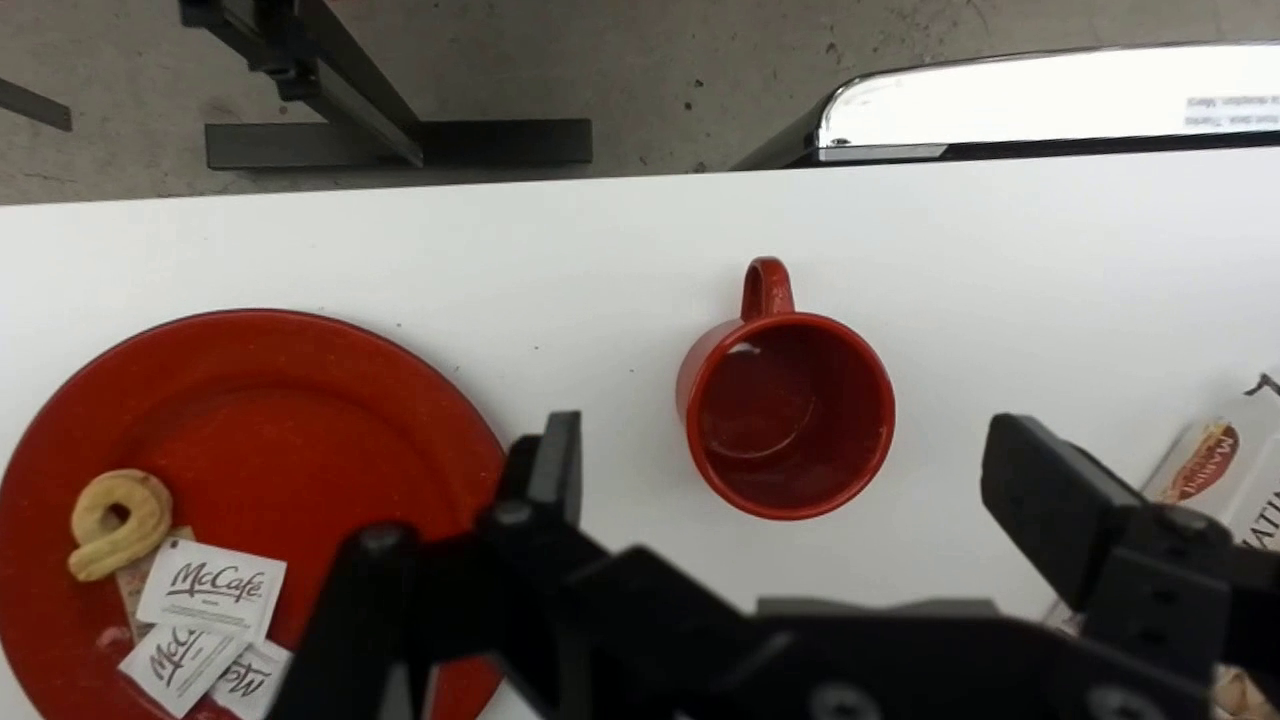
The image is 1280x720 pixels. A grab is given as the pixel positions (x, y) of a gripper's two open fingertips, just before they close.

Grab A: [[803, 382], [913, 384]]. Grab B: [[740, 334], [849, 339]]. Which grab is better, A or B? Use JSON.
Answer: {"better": "A", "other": "too_narrow"}

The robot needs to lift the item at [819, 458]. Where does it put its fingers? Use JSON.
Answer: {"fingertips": [[651, 432], [806, 522]]}

